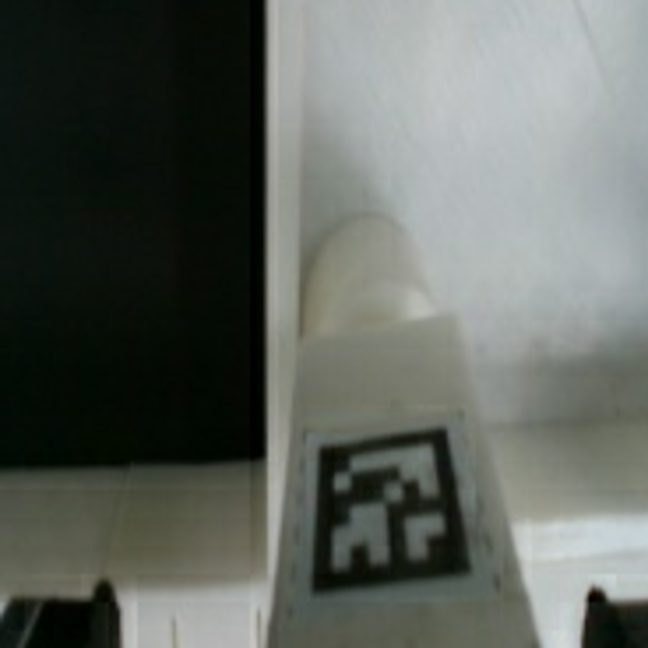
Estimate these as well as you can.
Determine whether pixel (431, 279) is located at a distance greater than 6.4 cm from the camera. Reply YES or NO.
YES
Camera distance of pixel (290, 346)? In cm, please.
The camera is 11.9 cm from pixel (290, 346).
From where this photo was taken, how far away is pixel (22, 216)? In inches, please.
Depth: 5.1 in.
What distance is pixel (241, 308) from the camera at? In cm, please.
That's 13.9 cm.
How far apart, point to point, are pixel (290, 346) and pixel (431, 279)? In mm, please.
My estimate is 43 mm.
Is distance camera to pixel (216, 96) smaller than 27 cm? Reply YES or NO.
YES
